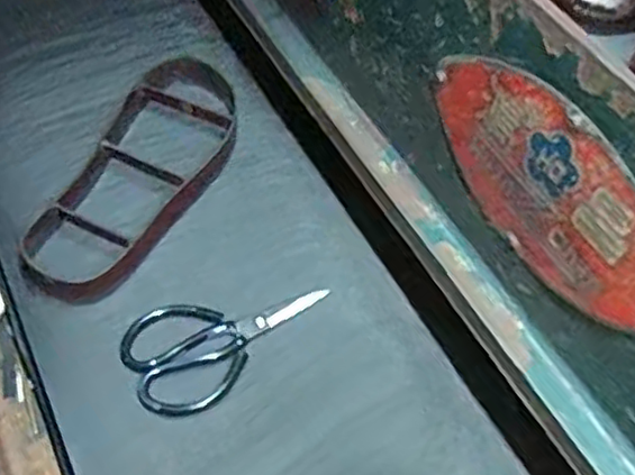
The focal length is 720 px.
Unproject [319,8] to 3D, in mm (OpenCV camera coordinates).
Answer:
(1, -209, 666)

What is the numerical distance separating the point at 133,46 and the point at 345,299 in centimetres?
40.8

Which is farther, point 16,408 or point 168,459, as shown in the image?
point 16,408

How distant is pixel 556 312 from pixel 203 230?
335 millimetres

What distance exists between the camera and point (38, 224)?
26.12 inches

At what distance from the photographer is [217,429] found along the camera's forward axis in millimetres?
584

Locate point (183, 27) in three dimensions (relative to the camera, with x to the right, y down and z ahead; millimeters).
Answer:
(-160, -250, 857)

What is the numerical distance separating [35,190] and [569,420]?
533 mm

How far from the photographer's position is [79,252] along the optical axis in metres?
0.68

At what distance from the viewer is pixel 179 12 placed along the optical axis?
86.8cm

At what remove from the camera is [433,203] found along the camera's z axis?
0.62 metres

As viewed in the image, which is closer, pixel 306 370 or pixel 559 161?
pixel 559 161

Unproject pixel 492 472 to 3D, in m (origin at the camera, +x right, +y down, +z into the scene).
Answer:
(0.139, 0.188, 0.588)

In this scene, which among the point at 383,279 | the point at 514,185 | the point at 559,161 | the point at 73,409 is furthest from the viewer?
the point at 383,279

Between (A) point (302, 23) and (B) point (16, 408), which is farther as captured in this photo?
(A) point (302, 23)

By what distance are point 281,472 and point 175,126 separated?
0.38m

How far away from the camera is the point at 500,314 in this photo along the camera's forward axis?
0.57m

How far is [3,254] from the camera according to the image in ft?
2.20

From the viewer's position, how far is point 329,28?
0.67 metres

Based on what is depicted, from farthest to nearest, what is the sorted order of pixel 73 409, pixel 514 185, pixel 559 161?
pixel 73 409 > pixel 514 185 > pixel 559 161

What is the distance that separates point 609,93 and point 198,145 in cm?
45.5

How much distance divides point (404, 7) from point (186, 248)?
0.965 ft

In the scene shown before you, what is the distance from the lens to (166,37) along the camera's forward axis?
0.85 meters
